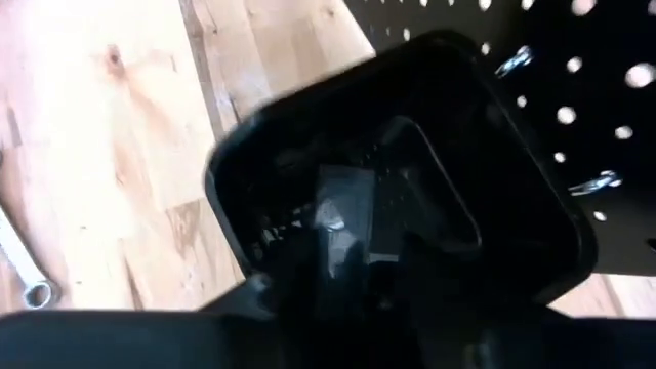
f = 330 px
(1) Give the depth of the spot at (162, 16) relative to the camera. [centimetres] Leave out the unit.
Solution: 22.9
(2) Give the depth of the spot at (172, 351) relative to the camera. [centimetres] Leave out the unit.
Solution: 3.5
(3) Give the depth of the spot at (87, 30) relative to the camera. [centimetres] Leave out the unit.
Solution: 22.5
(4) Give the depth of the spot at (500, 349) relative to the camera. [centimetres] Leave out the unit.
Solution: 5.3
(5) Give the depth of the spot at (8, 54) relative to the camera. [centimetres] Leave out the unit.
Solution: 21.8
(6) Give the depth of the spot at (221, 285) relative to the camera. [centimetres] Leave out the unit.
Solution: 19.7
